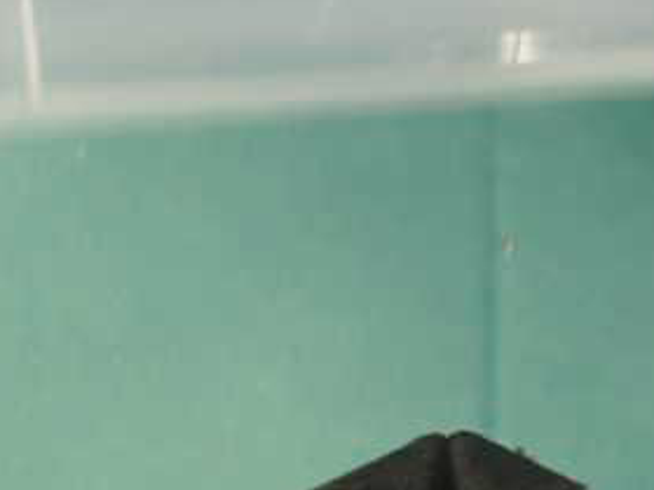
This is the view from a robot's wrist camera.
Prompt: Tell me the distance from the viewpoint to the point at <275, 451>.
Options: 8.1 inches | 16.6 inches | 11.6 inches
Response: 11.6 inches

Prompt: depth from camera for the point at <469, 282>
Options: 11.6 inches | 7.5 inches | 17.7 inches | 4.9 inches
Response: 11.6 inches

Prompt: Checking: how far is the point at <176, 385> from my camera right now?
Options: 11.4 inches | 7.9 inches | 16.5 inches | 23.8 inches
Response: 11.4 inches

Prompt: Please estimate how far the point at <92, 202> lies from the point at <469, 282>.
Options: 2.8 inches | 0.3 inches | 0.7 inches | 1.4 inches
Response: 2.8 inches

